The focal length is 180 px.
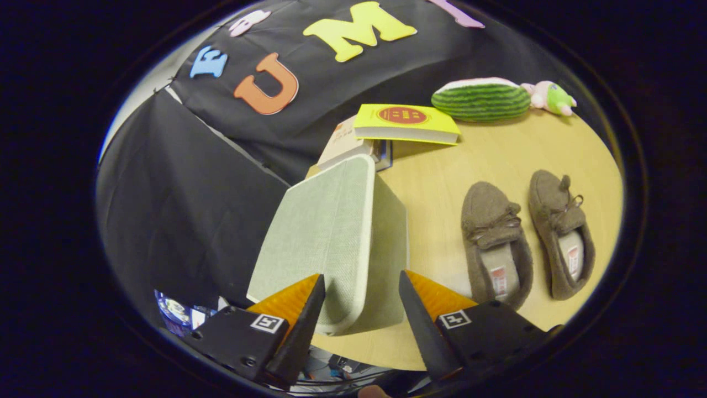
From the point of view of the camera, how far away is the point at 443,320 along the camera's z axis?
0.062 meters

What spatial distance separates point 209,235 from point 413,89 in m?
1.227

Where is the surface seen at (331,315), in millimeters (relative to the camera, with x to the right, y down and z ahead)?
(-23, 104, 124)

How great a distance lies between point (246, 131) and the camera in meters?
0.766

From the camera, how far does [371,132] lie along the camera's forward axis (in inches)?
16.22

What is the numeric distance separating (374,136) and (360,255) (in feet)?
1.204

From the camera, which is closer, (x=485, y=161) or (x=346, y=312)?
(x=346, y=312)

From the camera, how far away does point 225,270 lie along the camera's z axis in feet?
2.482

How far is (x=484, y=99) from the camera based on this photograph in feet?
0.901

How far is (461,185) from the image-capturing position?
1.063 ft

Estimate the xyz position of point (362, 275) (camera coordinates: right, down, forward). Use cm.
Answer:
(0.3, 6.4, 13.8)

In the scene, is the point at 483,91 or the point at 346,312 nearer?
the point at 346,312

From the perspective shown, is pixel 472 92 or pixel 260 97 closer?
pixel 472 92

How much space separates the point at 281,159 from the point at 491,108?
1015mm

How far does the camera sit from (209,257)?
0.696m

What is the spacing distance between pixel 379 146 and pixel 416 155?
0.108 meters

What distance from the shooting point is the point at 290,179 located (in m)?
1.078
